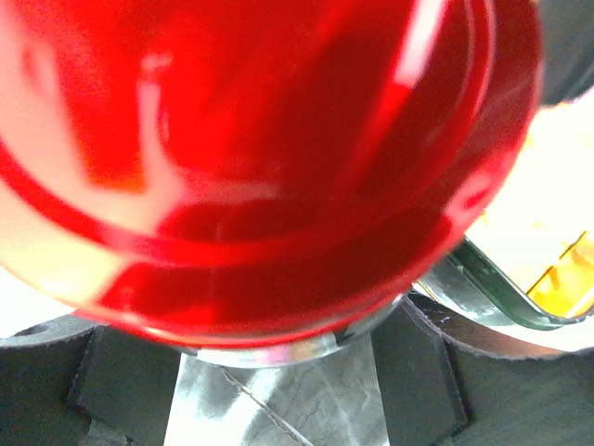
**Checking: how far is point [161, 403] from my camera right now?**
I'd estimate 10.8 centimeters.

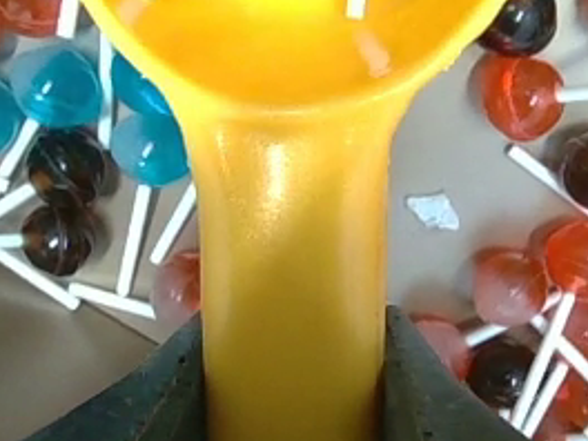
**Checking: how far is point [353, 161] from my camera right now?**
I'd estimate 10.2 centimeters.

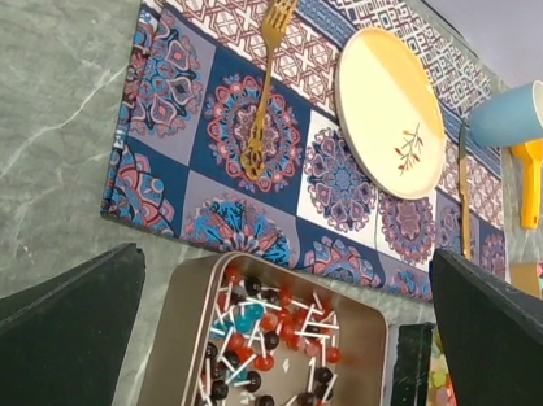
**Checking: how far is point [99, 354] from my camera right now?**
I'd estimate 12.3 centimeters.

